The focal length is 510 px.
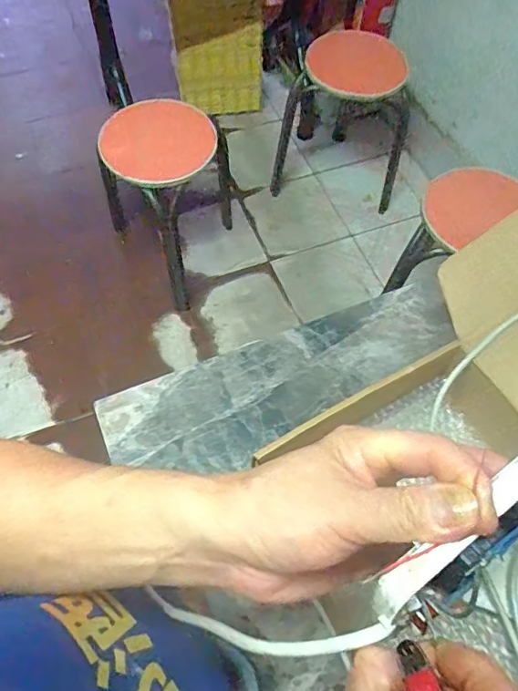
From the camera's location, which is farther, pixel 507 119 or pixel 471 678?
pixel 507 119

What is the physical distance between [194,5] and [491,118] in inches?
38.29

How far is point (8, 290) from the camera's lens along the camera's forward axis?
4.928ft

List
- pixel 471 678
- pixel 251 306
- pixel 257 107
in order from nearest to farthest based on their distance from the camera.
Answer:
pixel 471 678 < pixel 251 306 < pixel 257 107

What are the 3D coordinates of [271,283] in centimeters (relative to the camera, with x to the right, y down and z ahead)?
(3.7, -18.5, 153.0)

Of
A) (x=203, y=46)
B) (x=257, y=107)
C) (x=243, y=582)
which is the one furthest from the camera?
(x=257, y=107)

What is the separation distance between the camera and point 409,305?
0.70 m

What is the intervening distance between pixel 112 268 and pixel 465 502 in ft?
4.74

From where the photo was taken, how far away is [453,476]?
23.1cm

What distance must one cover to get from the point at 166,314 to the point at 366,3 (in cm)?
115.5

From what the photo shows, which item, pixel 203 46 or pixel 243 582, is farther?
pixel 203 46

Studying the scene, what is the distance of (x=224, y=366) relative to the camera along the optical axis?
646 mm

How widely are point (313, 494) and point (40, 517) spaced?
0.502 ft

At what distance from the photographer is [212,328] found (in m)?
1.50

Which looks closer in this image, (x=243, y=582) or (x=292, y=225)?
(x=243, y=582)

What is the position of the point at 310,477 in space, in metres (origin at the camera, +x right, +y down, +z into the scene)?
(0.024, 0.061, 0.237)

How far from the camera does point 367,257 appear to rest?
1618 millimetres

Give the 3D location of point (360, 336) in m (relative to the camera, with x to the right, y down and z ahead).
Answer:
(0.135, -0.012, 0.677)

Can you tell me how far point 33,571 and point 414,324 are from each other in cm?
55.2

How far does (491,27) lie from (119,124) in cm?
112.4

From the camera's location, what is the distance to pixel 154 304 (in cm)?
151.8

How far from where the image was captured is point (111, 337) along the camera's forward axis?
1476 mm

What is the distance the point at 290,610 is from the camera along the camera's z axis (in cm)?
53.3
